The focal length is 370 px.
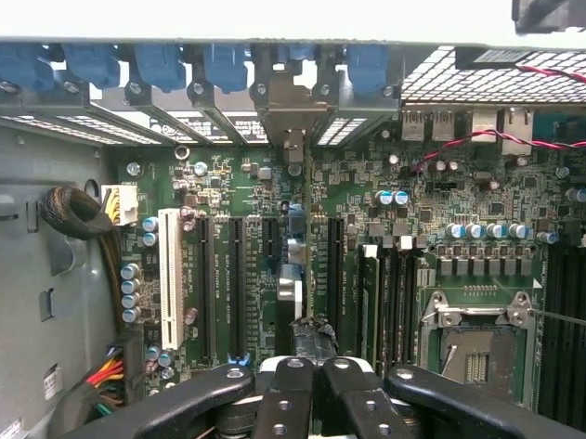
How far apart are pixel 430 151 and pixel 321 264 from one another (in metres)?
0.10

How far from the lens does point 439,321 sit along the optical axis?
232mm

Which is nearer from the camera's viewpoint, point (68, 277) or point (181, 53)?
point (181, 53)

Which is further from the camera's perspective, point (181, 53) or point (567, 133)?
point (567, 133)

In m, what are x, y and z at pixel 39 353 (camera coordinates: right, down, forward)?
(-0.117, 0.062, 0.167)

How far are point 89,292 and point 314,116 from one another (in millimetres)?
167

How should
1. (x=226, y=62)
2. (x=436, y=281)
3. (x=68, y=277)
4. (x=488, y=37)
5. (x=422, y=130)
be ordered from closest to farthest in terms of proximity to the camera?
1. (x=488, y=37)
2. (x=226, y=62)
3. (x=68, y=277)
4. (x=422, y=130)
5. (x=436, y=281)

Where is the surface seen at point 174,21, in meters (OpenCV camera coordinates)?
(-0.025, -0.042, 0.077)

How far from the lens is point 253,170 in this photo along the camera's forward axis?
22.7 cm

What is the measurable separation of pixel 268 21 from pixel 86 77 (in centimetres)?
6.6

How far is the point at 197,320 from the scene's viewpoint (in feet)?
0.77

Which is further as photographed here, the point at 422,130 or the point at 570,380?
the point at 570,380

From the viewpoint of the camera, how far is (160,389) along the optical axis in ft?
0.78

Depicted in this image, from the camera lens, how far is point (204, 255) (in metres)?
0.23

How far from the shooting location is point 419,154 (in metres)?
0.23

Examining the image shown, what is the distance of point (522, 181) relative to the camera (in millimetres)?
231

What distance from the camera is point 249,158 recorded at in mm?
228

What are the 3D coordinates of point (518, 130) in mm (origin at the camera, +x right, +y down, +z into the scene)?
(124, -49, 200)

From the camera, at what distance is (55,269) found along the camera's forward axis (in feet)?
0.58

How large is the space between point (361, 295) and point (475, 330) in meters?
0.08

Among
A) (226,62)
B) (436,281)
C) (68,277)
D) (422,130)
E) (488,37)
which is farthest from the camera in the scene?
(436,281)

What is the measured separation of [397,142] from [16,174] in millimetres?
197

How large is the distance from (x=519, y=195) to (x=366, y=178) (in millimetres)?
99
